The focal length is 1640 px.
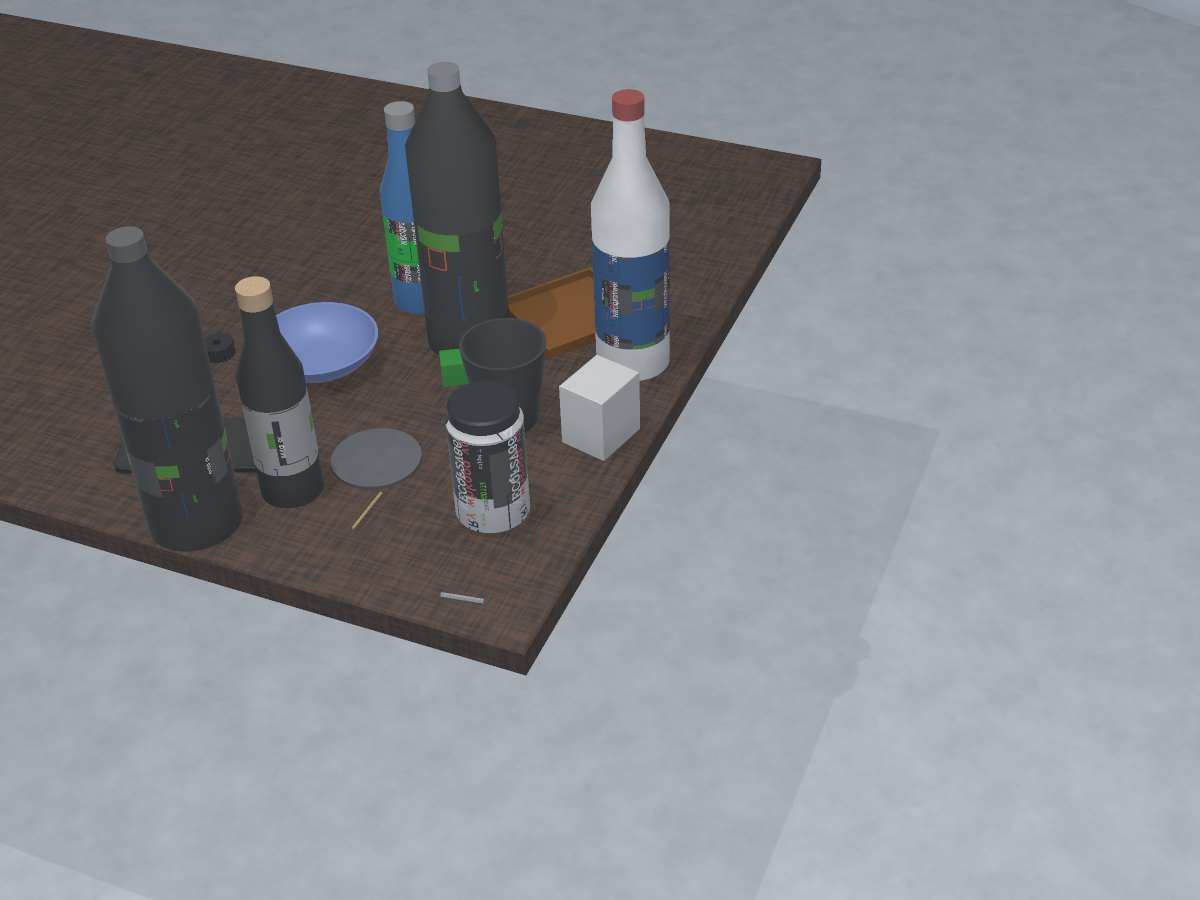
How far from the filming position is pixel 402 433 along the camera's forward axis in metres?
1.613

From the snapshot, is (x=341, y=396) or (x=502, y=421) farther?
(x=341, y=396)

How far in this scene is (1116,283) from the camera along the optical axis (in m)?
2.904

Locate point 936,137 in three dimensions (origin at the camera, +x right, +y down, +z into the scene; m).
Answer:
(0.680, -0.632, 3.314)

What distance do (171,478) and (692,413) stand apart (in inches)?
52.28

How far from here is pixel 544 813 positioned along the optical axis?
2056 millimetres

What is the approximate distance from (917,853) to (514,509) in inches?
32.00

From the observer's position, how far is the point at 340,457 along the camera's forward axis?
158.8 centimetres

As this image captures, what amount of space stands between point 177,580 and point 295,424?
3.267 feet

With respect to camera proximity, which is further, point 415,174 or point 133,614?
point 133,614

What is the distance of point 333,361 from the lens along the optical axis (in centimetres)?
170.7

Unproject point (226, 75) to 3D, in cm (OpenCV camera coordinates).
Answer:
(-50.4, -50.6, 221.4)

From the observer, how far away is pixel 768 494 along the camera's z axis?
250.2 centimetres

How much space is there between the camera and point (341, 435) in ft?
5.314

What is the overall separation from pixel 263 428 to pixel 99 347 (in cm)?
17.1

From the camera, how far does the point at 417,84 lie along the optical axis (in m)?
3.551
